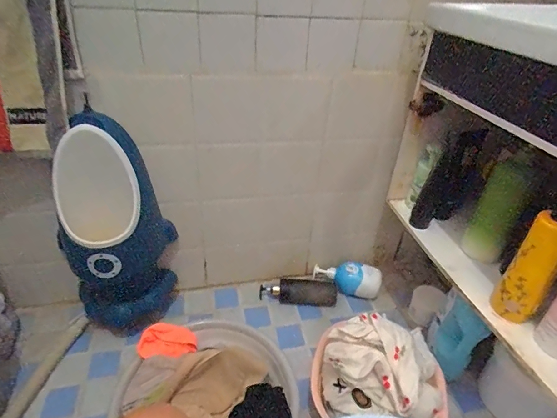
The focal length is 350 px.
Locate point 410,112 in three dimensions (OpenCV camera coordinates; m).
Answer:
(0.299, -0.218, 0.799)

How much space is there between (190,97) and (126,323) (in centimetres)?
62.8

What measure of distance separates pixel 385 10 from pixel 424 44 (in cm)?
12.8

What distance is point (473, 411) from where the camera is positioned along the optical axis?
82.1cm

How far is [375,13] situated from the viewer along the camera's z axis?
0.770 m

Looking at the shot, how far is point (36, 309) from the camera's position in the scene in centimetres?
90.9

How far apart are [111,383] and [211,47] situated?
2.636 feet

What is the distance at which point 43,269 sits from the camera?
0.893 metres

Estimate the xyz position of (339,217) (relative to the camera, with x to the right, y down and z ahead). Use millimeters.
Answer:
(182, 25, 1060)

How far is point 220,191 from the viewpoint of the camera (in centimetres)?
93.2

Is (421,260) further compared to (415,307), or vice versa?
(421,260)

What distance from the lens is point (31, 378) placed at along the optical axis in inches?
31.00

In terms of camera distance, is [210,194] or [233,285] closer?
[210,194]

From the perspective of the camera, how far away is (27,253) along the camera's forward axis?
86.3cm

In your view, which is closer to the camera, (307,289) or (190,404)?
(190,404)

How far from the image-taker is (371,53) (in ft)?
2.685

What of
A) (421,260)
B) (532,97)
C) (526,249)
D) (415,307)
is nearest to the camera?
(526,249)

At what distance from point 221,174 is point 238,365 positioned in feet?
1.469

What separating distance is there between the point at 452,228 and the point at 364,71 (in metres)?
0.419

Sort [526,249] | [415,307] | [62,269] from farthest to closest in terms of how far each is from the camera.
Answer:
[415,307] > [62,269] > [526,249]

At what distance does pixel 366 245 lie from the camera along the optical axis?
112.6 centimetres

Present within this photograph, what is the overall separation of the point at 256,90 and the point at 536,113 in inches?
22.85

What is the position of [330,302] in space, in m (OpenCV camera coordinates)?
(0.153, 0.277, 1.052)
